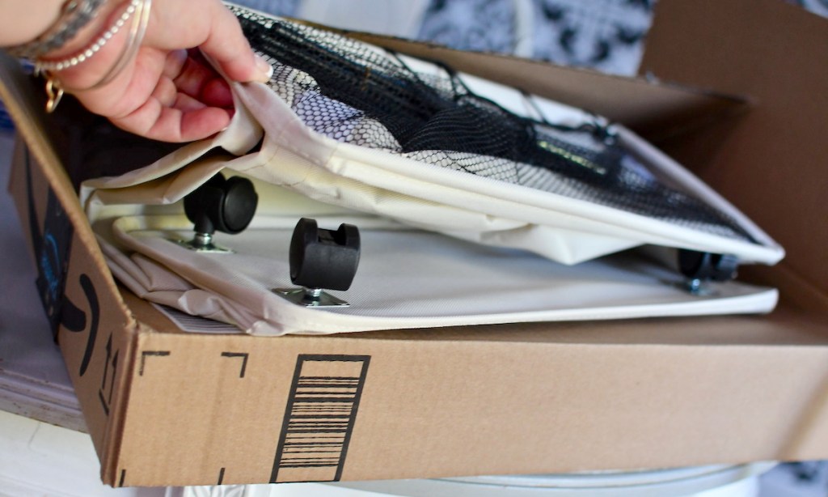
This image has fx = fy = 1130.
Give your best guess for how wide the black caster wheel at 321,262 is.
(1) 3.8 cm
(2) 2.1 cm
(3) 1.2 cm
1
